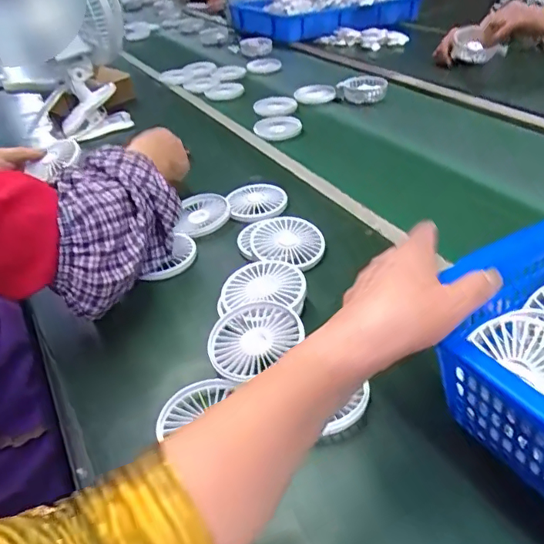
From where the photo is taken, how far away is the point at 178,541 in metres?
0.267

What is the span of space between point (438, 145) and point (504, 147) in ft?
0.468

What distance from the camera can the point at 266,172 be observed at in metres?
0.803

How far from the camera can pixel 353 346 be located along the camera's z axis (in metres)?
0.283

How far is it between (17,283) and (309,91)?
0.828 metres

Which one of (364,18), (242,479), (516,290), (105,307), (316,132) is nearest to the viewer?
(242,479)

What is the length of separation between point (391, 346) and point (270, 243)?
0.347 m

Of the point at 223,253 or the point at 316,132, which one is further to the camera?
the point at 316,132

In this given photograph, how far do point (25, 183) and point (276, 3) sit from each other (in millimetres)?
1645

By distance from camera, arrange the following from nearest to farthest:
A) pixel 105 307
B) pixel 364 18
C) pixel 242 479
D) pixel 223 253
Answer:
pixel 242 479
pixel 105 307
pixel 223 253
pixel 364 18

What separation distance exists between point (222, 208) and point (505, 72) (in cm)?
96.1

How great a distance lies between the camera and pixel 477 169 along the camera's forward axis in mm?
1126

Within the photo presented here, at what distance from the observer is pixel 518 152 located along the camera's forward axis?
1.099 m

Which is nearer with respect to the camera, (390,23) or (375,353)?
(375,353)

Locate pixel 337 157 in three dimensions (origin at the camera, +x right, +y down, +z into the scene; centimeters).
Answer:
(12.7, -22.3, 99.1)

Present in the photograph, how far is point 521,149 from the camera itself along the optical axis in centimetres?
109.6

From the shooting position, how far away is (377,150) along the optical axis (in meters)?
1.004

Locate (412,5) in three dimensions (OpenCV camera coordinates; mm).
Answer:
(472, -893, 1707)

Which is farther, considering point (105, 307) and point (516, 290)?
point (105, 307)

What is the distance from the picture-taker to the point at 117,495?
0.273 metres

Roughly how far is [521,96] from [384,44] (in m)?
0.413

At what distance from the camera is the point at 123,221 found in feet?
1.636

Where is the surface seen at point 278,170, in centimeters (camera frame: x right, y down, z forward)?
(1.0, -15.4, 77.5)
